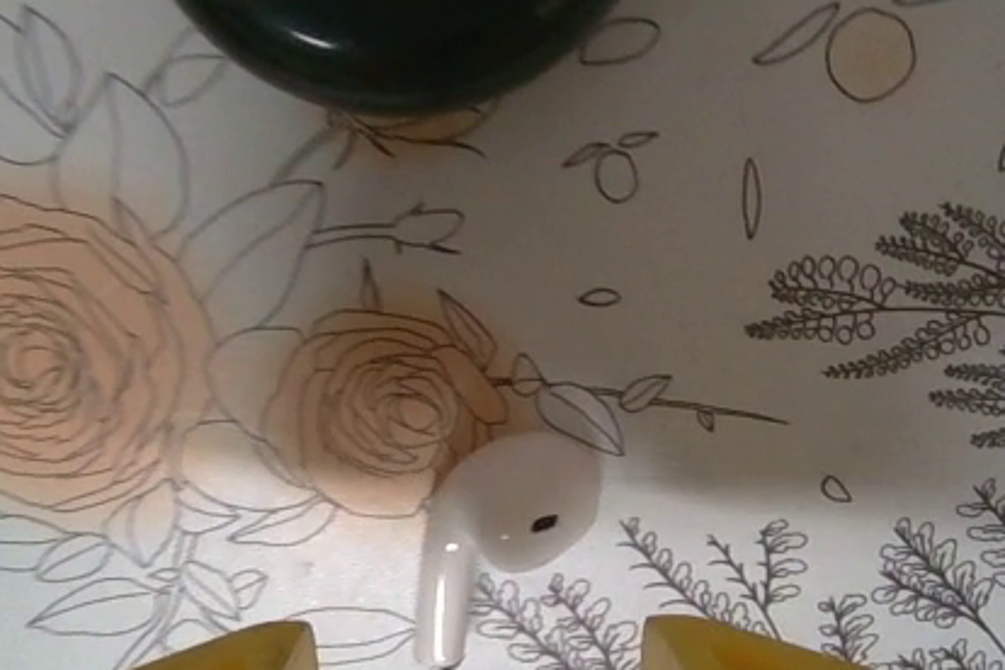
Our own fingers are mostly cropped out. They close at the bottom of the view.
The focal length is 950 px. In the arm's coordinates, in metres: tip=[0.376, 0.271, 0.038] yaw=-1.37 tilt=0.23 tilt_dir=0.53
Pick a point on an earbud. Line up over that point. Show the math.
Earbud: pixel (518, 501)
Spot straight below the gripper: (490, 559)
Gap right in the picture ~ 0.003 m
Gap up in the picture ~ 0.008 m
Picture right, in the arm's axes = (cos(yaw), sin(yaw)) = (cos(-1.37), sin(-1.37)) = (0.199, -0.980)
Picture up, in the arm's axes = (-sin(yaw), cos(yaw)) = (0.980, 0.199)
Move = gap right * picture right + gap up * picture up = 0.003 * (0.199, -0.980) + 0.008 * (0.980, 0.199) = (0.008, -0.001) m
Goal = tip + move = (0.376, 0.271) + (0.008, -0.001) = (0.384, 0.270) m
Distance to move = sqrt(0.008**2 + (-0.001)**2) = 0.008 m
Lined up before the move (within 0.02 m)? 0.008 < 0.02, so yes
